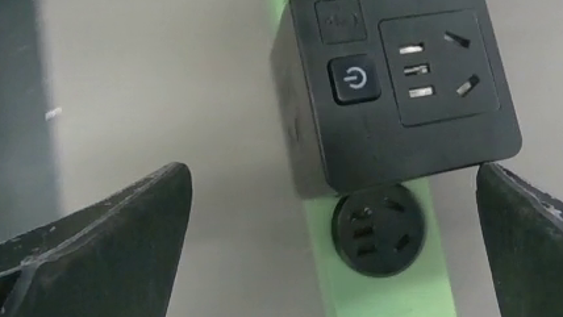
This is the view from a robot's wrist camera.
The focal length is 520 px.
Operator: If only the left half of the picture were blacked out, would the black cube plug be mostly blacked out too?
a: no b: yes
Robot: a
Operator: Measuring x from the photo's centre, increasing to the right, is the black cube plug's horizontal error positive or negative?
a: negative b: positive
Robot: b
